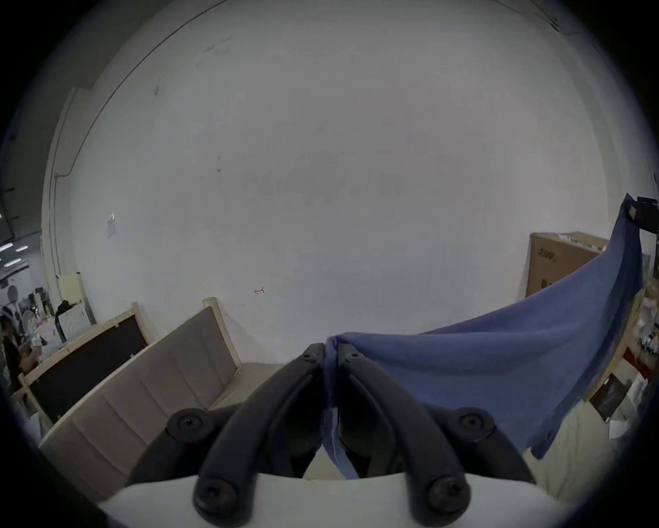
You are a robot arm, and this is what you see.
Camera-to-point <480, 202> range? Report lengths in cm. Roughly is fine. 58 centimetres.
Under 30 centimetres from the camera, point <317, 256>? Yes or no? No.
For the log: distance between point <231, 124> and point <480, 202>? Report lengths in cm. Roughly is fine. 106 centimetres.
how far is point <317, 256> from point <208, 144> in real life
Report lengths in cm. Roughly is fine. 71 centimetres.
